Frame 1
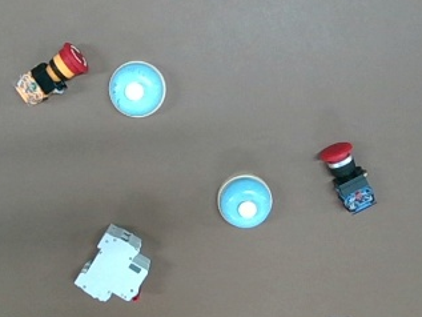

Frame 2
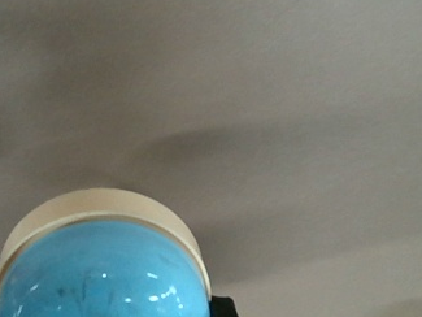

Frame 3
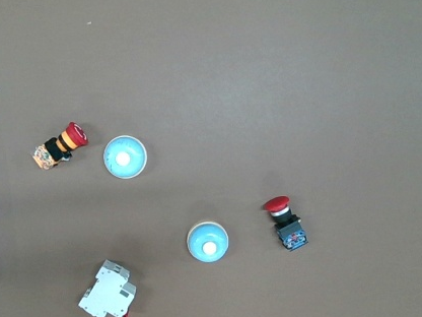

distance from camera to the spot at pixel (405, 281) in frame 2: 8.3 in
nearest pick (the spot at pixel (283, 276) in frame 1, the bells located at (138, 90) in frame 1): the bells located at (138, 90) in frame 1
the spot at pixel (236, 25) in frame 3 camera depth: 23.5 in
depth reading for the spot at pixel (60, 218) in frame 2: 5.0 in
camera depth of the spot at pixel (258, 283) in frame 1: 25.2 in
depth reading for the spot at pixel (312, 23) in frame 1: 23.0 in
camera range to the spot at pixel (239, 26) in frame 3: 23.5 in
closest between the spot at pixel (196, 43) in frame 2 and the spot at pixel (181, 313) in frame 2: the spot at pixel (181, 313) in frame 2
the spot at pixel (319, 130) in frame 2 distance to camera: 7.2 in
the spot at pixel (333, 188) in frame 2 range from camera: 7.6 in
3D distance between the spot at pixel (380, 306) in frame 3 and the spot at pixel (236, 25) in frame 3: 19.7 in
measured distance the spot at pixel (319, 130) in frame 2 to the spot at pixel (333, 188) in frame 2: 0.9 in
